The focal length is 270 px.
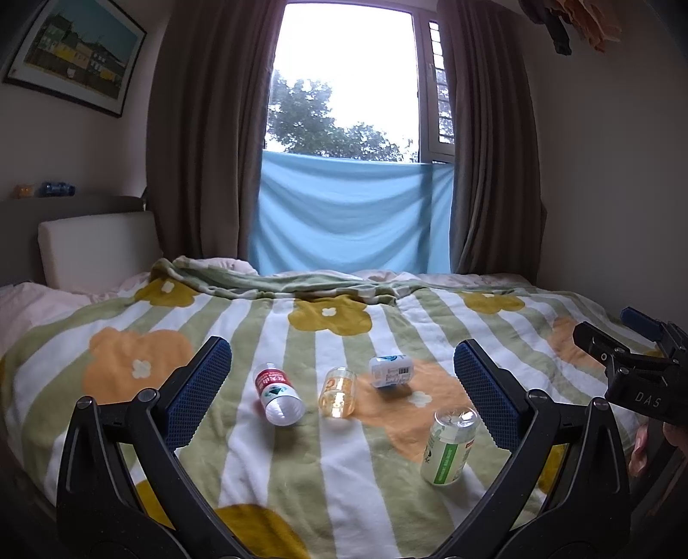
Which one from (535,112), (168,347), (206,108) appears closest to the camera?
(168,347)

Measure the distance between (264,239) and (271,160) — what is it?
40.7 cm

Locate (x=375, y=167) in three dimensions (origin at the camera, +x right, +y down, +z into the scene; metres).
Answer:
(0.164, -0.504, 1.332)

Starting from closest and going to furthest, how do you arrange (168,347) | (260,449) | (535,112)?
(260,449), (168,347), (535,112)

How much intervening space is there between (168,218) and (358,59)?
133.0cm

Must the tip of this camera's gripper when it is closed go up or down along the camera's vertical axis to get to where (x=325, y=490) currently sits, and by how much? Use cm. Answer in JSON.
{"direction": "down", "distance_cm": 24.5}

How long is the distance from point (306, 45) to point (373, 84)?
18.38 inches

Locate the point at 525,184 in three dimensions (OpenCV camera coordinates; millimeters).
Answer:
(1041, -453, 1218)

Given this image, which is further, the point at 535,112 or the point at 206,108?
the point at 535,112

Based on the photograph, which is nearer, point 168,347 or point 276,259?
point 168,347

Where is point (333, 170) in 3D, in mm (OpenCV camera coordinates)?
(-52, -479, 1303)

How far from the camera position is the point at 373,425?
14.65 inches

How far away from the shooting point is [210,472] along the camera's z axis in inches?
9.25

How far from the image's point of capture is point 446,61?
42.76 inches

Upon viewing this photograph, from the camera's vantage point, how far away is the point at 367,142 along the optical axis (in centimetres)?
132.0

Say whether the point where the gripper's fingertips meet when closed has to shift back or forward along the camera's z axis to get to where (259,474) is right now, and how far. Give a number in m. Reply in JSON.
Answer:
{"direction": "forward", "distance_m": 0.121}

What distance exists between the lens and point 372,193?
4.436 feet

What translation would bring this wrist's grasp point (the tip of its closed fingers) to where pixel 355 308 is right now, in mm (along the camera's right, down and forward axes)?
(35, 105, 678)

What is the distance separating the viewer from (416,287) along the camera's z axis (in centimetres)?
94.4

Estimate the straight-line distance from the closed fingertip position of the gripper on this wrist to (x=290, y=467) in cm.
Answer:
29.4

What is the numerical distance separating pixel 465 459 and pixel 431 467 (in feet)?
0.15

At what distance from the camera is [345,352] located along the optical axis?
23.66 inches

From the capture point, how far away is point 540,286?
1221 mm

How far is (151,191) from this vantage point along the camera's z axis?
994mm

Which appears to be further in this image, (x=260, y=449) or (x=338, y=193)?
(x=338, y=193)

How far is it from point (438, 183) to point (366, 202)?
43.6 cm

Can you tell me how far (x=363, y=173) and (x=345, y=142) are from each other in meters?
0.20
